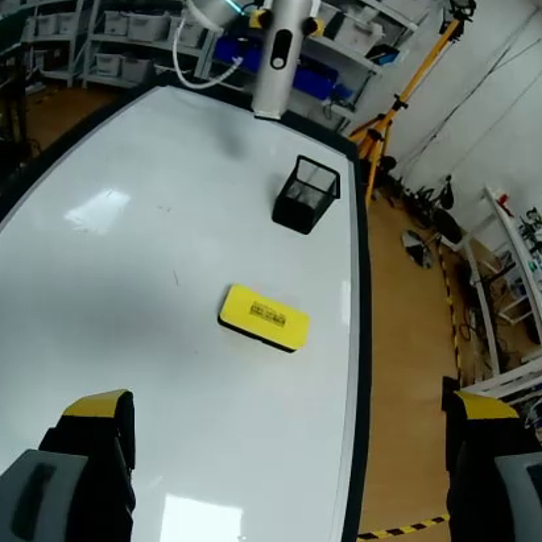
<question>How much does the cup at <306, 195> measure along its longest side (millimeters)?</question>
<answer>124 millimeters.</answer>
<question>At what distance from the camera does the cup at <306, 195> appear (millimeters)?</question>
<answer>410 millimeters.</answer>
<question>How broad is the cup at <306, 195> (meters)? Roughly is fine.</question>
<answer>0.08 meters.</answer>
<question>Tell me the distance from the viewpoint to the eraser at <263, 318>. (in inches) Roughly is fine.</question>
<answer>13 inches.</answer>
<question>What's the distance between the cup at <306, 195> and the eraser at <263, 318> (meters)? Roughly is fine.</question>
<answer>0.20 meters.</answer>
